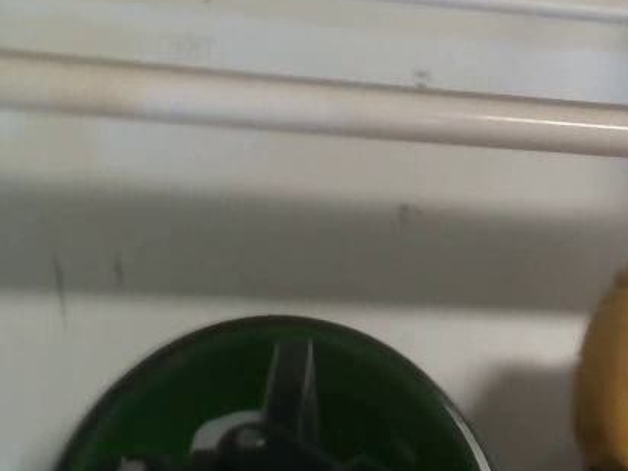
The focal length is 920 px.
The door handle seen at (389,107) — depth? In centimetres, please. 31.7 centimeters
How far is the door handle seen at (389,107) to the spot at (177,17)? In centimetres, please. 20.4 centimeters
Between the spot at (477,95) and the spot at (499,352), what's the distance? In centimetres, please. 15.2 centimeters
Of the spot at (477,95) and the spot at (499,352), which one is farther from the camera? the spot at (499,352)
What's the distance from my viewpoint to the spot at (115,29)? In centimetres, please. 47.4 centimeters
I need the actual distance from the spot at (142,173) to the spot at (541,459), not the on-screen one. In centimetres, please. 22.6 centimeters
What's the camera depth reading for the spot at (157,394)? In centimetres, please. 36.3 centimeters
